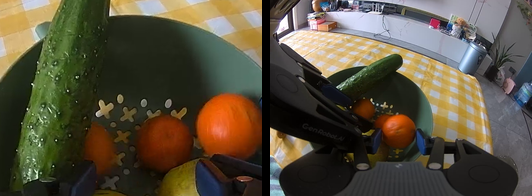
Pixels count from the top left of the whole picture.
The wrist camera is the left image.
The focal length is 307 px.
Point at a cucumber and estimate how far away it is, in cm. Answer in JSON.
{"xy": [66, 82], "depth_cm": 16.0}
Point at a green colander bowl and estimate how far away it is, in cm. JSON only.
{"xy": [165, 50], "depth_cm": 23.2}
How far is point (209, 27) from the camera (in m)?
0.341
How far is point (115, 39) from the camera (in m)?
0.222
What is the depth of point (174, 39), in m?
0.226
